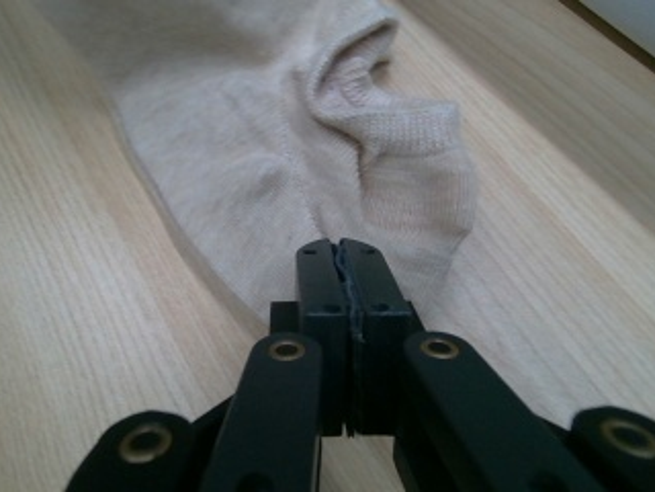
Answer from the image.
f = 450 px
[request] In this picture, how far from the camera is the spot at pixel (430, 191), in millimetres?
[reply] 109 mm
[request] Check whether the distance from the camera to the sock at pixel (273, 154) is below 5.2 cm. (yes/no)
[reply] No
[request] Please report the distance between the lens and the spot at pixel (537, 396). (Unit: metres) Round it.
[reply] 0.11 m
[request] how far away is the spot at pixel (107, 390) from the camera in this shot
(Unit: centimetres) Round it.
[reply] 11 cm
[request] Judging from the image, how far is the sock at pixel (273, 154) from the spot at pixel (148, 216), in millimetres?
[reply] 40 mm
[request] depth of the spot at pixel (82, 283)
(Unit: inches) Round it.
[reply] 5 in
